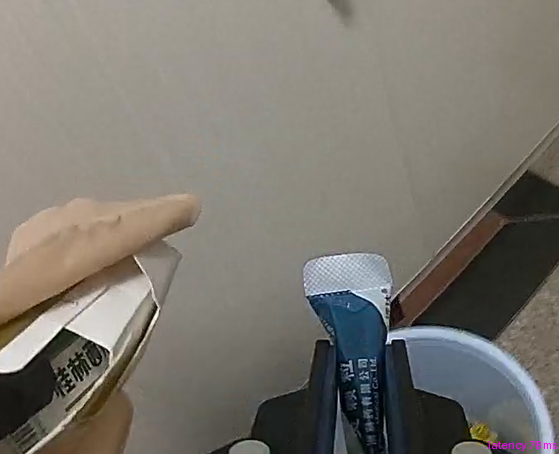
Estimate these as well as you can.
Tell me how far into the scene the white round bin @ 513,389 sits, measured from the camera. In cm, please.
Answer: 41.5 cm
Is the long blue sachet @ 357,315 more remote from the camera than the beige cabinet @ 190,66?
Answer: no
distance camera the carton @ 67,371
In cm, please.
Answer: 12.0 cm
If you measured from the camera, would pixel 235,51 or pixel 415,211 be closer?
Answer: pixel 235,51
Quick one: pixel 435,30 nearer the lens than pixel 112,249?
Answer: no
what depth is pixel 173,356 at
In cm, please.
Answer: 49.2 cm
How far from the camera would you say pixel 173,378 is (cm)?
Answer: 50.8 cm
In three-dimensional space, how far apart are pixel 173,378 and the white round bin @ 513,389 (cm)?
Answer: 33.6 cm
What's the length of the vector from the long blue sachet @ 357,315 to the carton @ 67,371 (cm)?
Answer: 7.5 cm
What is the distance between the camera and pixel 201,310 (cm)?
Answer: 48.2 cm
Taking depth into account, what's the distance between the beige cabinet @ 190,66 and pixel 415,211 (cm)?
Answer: 37.6 cm
